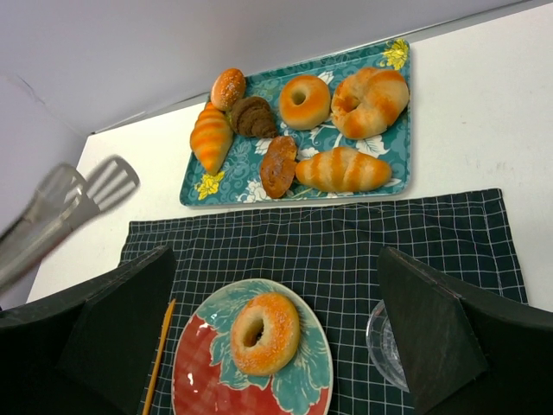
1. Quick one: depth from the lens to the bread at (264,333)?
approximately 38.6cm
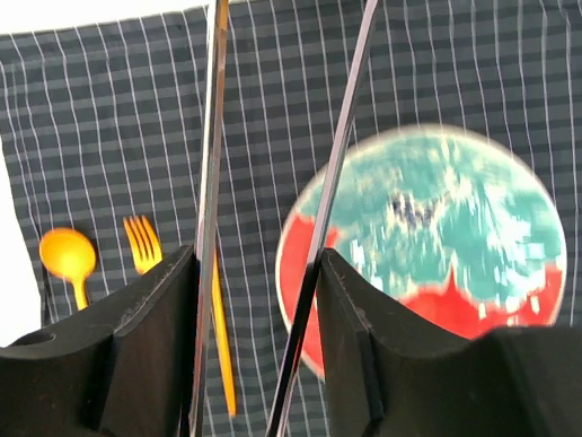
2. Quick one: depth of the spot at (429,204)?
approximately 34.0cm
